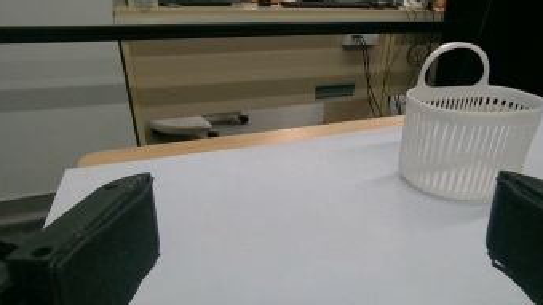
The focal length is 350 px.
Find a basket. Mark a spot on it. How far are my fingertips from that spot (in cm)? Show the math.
Where the fingertips would meet: pixel (314, 187), depth ≈ 11.4 cm
Basket: pixel (471, 123), depth ≈ 30.6 cm
Ahead = object depth - fingertip depth = 30.6 - 11.4 = 19.2 cm
Right of the fingertips ≈ 15.6 cm
Down from the fingertips ≈ -4.4 cm
Distance = √(ahead² + right² + down²) = √(19.2² + 15.6² + (-4.4)²) = 25.1 cm
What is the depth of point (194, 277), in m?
0.249
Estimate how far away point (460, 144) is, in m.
0.318
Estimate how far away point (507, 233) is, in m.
0.084
